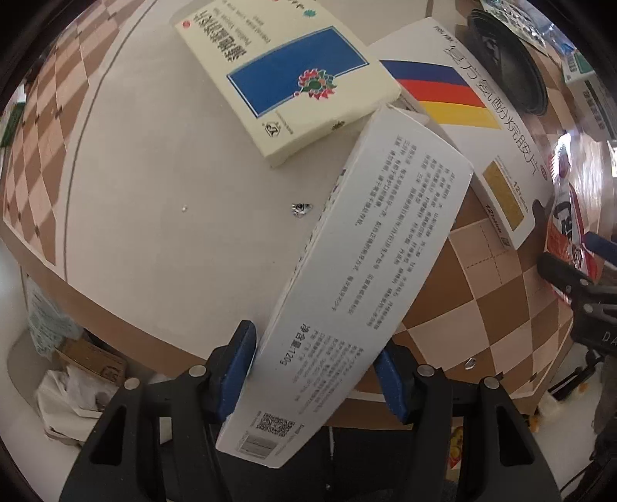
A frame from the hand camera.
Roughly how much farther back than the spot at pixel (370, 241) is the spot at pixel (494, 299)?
1.5 inches
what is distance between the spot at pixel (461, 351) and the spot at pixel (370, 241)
4.6 inches
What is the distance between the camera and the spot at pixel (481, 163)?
3.8 inches
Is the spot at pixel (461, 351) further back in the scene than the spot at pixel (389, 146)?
yes
